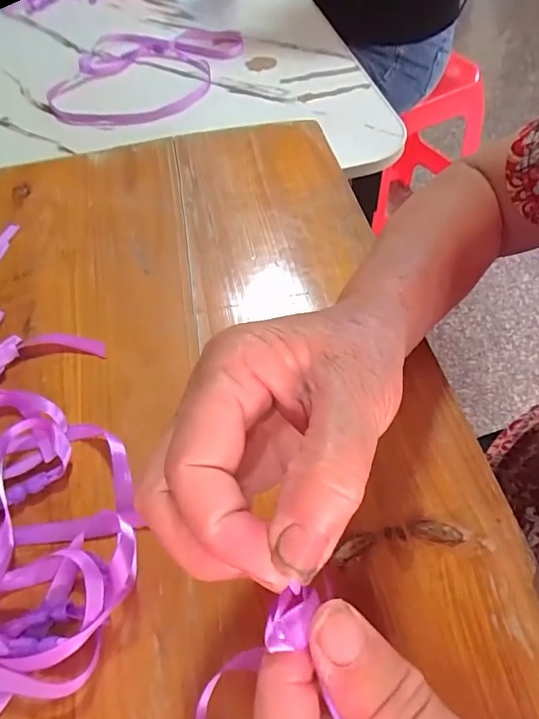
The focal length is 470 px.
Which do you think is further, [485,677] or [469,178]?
[469,178]

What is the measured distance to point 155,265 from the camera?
14.00 inches

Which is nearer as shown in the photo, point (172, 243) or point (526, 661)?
point (526, 661)

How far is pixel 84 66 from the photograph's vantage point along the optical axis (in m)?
0.63

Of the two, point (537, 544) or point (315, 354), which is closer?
point (315, 354)

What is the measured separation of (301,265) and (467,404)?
88.7 cm

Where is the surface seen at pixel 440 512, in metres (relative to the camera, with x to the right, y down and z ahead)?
(0.090, 0.080, 0.245)

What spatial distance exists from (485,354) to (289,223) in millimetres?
958

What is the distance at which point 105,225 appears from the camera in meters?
0.39

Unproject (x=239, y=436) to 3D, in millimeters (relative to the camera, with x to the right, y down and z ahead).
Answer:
(-9, 24, 146)

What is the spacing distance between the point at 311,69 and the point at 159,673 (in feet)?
2.17

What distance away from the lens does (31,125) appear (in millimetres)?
585

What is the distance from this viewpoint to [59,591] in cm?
22.8

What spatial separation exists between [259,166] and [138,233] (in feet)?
0.41

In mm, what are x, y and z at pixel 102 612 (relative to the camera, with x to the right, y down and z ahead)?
(-75, 114, 211)

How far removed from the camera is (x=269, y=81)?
1.952ft

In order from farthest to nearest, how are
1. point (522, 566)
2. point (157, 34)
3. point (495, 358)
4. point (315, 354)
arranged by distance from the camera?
1. point (495, 358)
2. point (157, 34)
3. point (522, 566)
4. point (315, 354)

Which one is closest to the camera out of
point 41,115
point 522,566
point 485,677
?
point 485,677

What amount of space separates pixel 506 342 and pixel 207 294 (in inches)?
41.99

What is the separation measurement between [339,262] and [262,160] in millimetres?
138

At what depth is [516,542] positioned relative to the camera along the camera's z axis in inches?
9.32

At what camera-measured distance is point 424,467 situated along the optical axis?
0.26 meters

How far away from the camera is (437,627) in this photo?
0.21 metres
